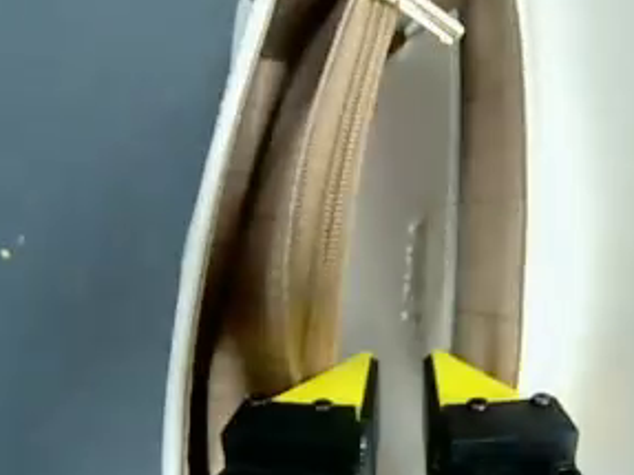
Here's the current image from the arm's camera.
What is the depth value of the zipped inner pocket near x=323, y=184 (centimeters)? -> 9.7 cm
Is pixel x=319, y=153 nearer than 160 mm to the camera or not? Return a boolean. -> True
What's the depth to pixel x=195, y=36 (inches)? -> 7.7 in
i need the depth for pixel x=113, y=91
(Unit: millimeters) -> 185 mm
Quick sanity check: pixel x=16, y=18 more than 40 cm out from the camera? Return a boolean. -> False
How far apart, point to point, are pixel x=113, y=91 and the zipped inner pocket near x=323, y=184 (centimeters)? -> 13.7 cm
